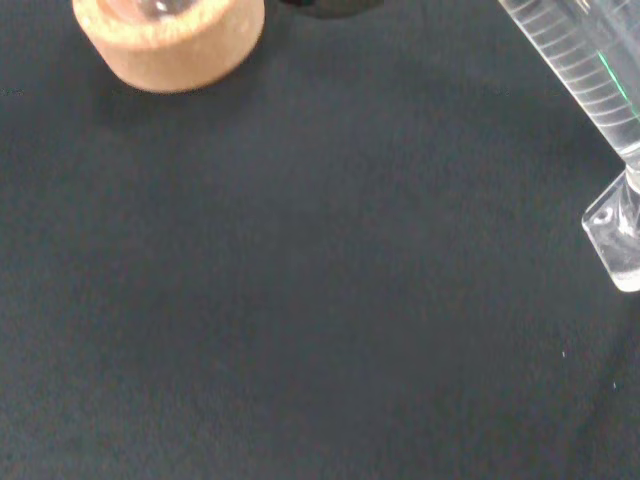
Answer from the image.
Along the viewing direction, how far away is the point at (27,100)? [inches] Around 11.2 inches
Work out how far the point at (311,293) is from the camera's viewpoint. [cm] Around 22.8 centimetres
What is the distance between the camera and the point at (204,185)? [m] Around 0.253 metres
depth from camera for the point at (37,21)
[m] Around 0.307 metres
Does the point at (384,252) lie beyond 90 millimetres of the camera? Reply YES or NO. YES
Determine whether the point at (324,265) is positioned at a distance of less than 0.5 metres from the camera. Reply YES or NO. YES
